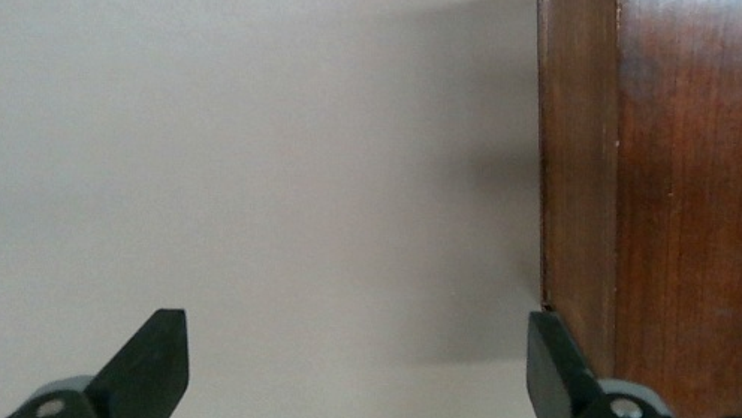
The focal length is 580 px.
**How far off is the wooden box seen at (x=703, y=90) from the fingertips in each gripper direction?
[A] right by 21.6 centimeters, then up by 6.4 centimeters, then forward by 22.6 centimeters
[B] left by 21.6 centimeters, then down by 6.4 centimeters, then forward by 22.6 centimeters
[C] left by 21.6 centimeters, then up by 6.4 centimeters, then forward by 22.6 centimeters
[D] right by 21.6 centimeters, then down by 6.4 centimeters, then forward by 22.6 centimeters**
A

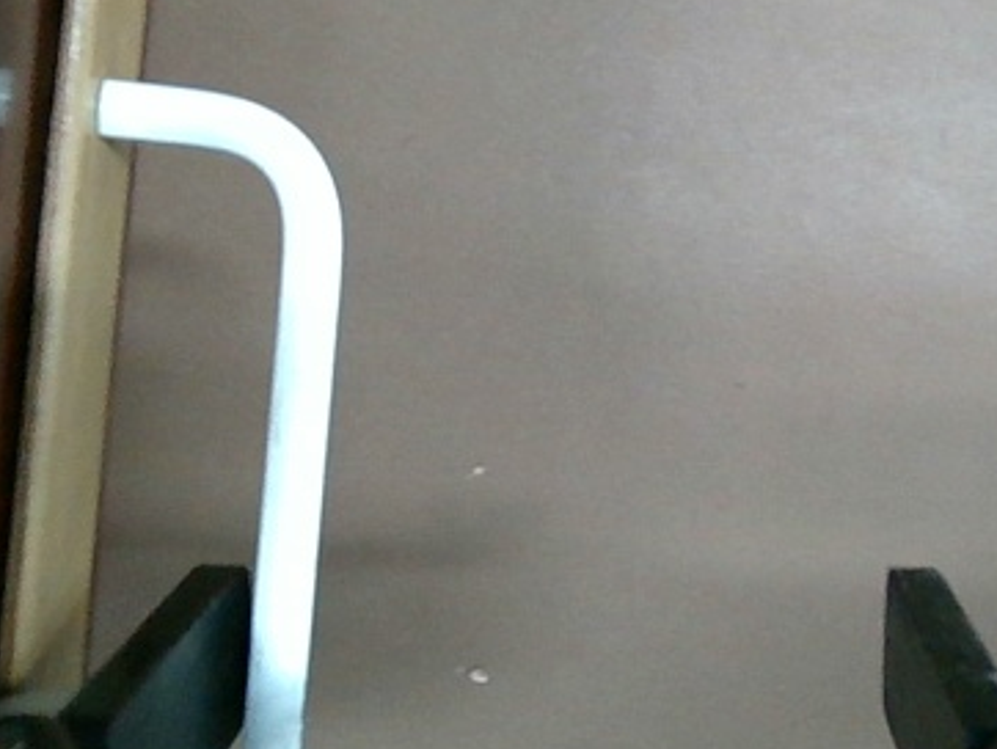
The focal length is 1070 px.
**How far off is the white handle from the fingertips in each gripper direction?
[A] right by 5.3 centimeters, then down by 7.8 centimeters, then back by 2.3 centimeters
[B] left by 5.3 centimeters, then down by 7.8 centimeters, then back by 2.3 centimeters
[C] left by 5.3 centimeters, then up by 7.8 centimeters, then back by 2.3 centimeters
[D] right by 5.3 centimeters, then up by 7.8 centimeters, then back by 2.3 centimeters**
C

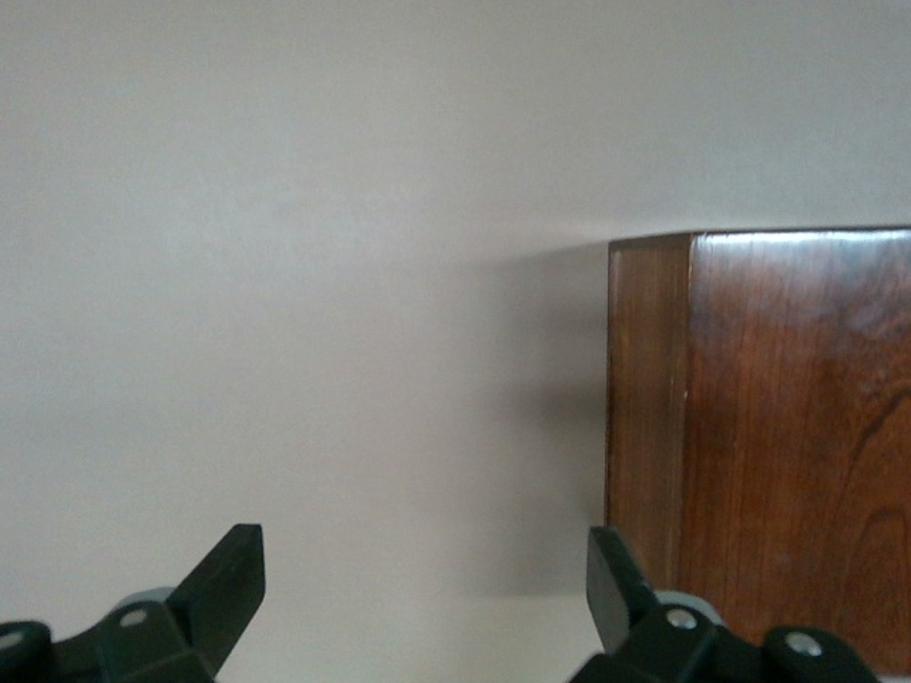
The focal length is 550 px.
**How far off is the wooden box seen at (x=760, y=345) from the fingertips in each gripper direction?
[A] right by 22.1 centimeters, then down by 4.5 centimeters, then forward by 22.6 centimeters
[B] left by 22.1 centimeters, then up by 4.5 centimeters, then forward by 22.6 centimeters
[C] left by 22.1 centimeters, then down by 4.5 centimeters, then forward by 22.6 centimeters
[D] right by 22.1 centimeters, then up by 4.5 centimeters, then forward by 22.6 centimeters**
D

